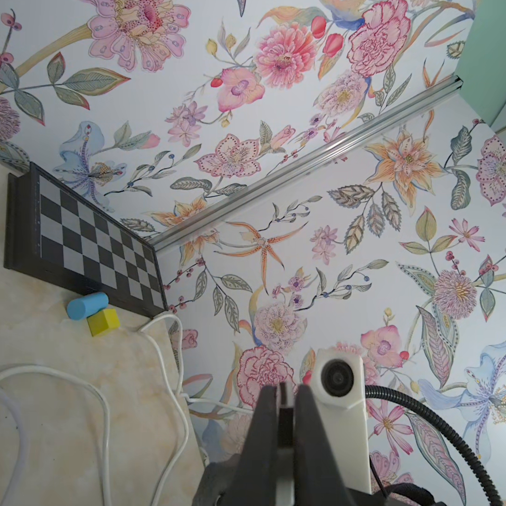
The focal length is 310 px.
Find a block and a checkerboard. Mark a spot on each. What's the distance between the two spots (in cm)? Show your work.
Block: pixel (104, 319), depth ~ 48.2 cm
Checkerboard: pixel (67, 244), depth ~ 46.2 cm
Offset in the image plane ~ 11.8 cm
Depth offset = 48.2 - 46.2 = 2.0 cm
Distance = sqrt(offset in the image plane**2 + depth offset**2) = sqrt(11.8**2 + 2.0**2) = 12.0 cm
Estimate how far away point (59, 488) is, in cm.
33.4
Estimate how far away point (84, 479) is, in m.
0.364
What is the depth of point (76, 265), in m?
0.462
